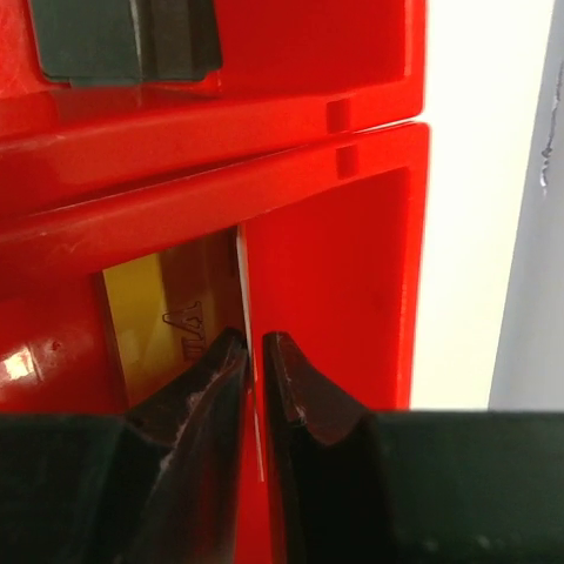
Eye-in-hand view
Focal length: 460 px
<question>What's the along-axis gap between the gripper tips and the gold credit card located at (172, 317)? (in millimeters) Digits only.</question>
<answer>11</answer>
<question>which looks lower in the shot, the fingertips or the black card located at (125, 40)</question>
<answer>the fingertips</answer>
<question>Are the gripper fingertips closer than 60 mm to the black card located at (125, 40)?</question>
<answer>no</answer>
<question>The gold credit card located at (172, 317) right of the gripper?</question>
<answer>no</answer>
